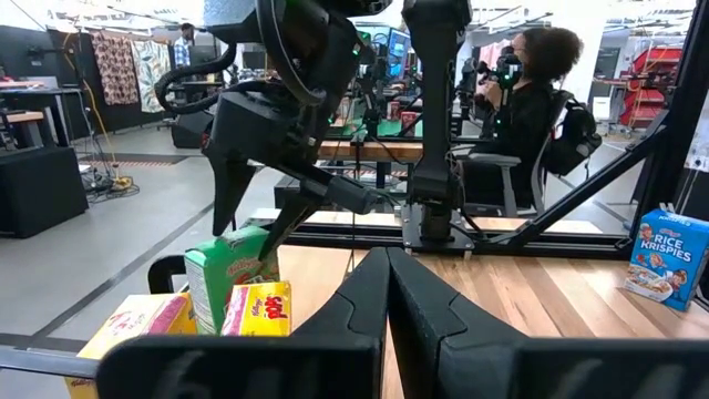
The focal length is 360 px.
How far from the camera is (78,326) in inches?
67.33

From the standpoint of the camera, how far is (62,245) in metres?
2.511

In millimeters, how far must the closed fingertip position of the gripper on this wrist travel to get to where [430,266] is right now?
537

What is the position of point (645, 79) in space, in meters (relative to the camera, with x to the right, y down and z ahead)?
(3.869, -1.648, 4.753)

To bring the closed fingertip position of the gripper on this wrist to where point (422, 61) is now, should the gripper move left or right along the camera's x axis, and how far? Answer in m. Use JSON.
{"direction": "right", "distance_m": 0.088}

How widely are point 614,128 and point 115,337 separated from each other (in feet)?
20.869

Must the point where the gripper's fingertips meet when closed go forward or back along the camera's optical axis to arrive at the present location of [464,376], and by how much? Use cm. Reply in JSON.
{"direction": "back", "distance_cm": 5.9}

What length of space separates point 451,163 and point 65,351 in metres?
1.860

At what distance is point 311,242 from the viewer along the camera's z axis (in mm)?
683

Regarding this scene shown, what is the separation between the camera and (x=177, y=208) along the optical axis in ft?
10.403

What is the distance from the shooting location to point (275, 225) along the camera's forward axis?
31.7 cm

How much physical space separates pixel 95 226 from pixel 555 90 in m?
3.243

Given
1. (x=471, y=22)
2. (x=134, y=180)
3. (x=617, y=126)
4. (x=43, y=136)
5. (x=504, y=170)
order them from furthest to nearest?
(x=617, y=126) > (x=134, y=180) > (x=43, y=136) > (x=504, y=170) > (x=471, y=22)

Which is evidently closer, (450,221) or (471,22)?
(471,22)

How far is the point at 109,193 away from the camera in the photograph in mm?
3504

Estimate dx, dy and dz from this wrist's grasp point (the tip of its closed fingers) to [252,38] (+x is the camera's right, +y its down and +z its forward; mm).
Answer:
(-79, -127, 126)

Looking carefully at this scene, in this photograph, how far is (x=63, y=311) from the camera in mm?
1809

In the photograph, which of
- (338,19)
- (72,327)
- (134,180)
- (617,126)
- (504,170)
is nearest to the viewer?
(338,19)

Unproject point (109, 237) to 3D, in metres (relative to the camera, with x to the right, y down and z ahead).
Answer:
(-1.835, 0.263, 2.634)

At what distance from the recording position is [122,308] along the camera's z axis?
0.775 feet

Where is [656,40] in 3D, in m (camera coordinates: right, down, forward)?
(3.879, -2.093, 4.593)

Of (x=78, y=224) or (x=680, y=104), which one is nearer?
(x=680, y=104)

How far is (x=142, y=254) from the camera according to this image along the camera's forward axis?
2.401 m

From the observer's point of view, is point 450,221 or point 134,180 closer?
point 450,221

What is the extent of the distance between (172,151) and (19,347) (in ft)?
12.896

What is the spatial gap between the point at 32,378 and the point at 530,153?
221.9 cm

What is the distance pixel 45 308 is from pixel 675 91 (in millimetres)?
2568
